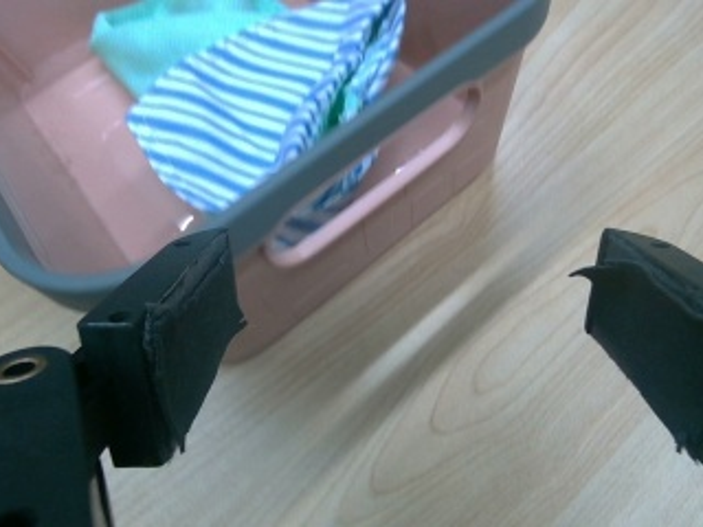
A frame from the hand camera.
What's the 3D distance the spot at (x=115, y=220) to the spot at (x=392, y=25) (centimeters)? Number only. 16
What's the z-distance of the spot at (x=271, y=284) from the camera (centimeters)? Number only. 16
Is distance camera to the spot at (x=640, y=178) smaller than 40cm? Yes
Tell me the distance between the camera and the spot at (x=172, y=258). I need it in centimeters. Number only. 9
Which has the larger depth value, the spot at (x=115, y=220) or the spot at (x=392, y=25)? spot at (x=115, y=220)
